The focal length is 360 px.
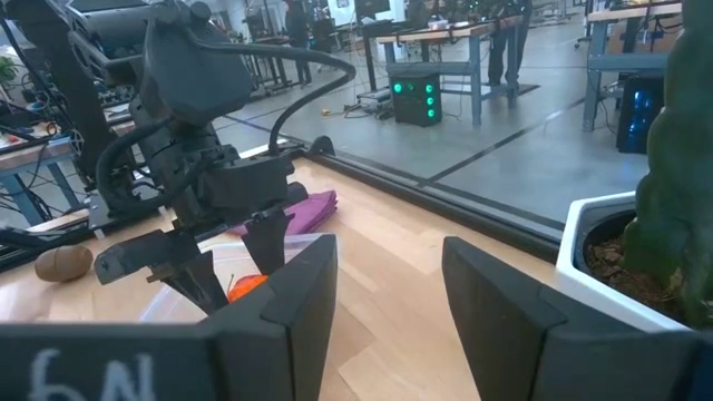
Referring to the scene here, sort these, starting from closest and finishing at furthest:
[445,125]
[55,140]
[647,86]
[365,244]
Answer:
[365,244]
[55,140]
[647,86]
[445,125]

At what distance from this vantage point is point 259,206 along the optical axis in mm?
258

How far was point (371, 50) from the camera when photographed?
4291 millimetres

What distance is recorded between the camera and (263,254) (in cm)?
33.1

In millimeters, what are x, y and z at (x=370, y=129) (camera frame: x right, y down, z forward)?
(154, -725, 3780)

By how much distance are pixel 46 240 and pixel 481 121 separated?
3.385 meters

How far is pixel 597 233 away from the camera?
22.7cm

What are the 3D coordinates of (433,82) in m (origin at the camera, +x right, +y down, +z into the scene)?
(0.749, -1.113, 3.457)

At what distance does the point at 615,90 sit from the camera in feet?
8.681

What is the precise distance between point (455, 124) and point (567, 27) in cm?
217.6

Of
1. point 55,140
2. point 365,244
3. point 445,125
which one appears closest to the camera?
point 365,244

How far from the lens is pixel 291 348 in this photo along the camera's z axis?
0.204ft

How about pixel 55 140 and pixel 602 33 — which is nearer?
pixel 55 140

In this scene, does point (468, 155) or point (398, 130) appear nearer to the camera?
point (468, 155)

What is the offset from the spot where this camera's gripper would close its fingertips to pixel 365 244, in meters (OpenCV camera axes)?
(0.003, 0.043, 0.383)

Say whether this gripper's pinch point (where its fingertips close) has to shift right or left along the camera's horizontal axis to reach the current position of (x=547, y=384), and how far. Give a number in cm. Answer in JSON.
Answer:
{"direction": "right", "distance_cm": 2.1}

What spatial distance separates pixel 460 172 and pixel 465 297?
2624mm

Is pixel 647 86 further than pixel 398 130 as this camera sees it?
No

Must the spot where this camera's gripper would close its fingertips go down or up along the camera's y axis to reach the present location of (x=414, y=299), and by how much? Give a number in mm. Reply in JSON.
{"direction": "down", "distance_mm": 88}

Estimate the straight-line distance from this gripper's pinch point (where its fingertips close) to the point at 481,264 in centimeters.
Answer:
3.0

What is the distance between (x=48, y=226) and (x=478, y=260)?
86.8 cm

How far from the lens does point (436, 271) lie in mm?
418

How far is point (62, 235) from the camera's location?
630 mm

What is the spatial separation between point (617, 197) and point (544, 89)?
4.306 metres

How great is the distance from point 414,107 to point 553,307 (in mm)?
3681

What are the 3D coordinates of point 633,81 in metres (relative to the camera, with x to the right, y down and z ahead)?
(1.798, -0.759, 2.315)

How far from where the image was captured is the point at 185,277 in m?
0.264
